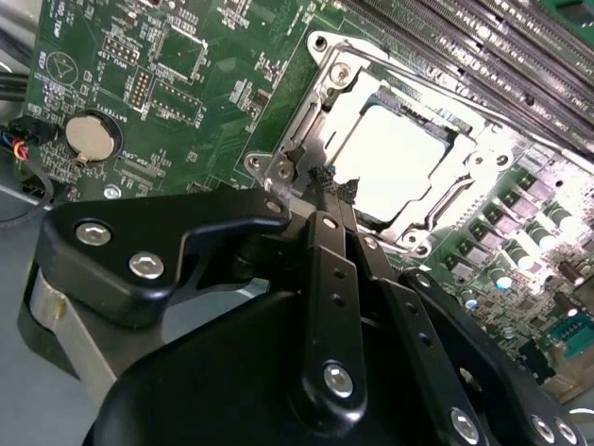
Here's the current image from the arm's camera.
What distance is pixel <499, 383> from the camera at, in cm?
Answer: The depth is 8.7cm.
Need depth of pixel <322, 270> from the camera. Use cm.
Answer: Close to 9.0cm.
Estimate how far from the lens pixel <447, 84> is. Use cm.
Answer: 14.7cm or so.
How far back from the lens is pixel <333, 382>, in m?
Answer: Around 0.062m.
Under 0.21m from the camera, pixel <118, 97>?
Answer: Yes
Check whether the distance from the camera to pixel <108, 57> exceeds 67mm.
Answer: Yes
